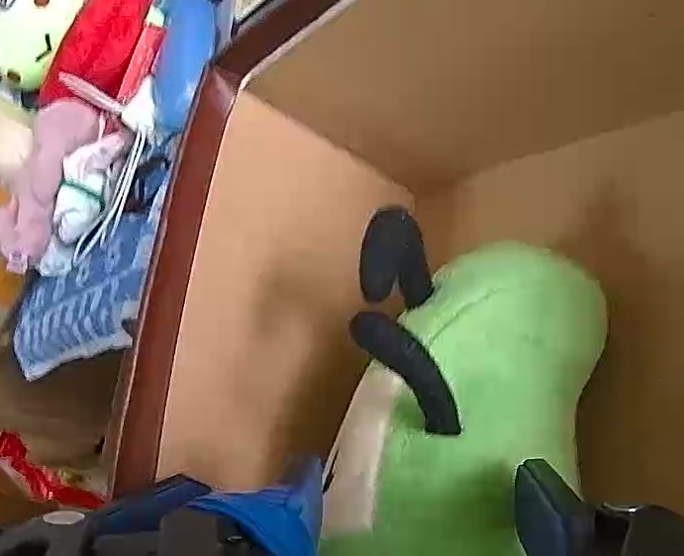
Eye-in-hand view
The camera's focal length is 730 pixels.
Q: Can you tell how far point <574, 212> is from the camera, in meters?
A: Around 0.248 meters
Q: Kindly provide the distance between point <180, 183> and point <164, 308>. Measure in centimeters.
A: Around 4.1 centimeters
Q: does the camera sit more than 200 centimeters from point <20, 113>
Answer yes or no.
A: No
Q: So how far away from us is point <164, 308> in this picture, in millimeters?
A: Around 226 millimeters
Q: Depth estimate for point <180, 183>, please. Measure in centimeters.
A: Around 23.7 centimeters
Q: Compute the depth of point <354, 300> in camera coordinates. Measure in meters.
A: Around 0.282 meters
